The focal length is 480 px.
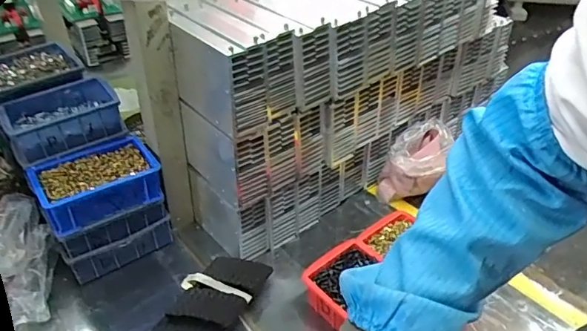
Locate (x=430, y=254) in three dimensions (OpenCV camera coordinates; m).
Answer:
(0.111, 0.072, 0.386)

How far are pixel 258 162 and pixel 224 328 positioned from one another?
0.201m

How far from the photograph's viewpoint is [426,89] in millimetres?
790

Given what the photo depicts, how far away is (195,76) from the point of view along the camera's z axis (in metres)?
0.574

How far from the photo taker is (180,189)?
27.60 inches

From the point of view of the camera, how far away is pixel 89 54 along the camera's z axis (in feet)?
3.939

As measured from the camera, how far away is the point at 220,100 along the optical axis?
1.781ft

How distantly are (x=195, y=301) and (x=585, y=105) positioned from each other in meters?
0.461

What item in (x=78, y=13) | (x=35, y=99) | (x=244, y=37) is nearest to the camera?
(x=244, y=37)

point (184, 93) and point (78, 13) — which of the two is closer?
point (184, 93)

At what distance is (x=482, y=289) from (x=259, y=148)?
30.2 centimetres

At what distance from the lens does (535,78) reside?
0.355 m

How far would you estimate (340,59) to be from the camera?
0.592 meters

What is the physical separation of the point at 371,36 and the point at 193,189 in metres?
0.334

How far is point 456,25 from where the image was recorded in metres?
0.732

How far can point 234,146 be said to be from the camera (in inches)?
21.87

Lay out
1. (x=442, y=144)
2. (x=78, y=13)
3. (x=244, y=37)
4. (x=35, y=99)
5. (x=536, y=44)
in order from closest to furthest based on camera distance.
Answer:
1. (x=244, y=37)
2. (x=35, y=99)
3. (x=442, y=144)
4. (x=78, y=13)
5. (x=536, y=44)

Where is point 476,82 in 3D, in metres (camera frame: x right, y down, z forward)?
(0.338, -0.152, 0.886)

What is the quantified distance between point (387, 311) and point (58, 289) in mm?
495

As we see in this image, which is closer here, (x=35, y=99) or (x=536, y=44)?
(x=35, y=99)

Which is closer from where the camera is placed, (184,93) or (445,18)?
(184,93)

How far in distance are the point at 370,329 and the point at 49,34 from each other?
1037 mm

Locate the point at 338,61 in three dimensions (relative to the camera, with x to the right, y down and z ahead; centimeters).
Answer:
(5.5, -12.8, 59.4)
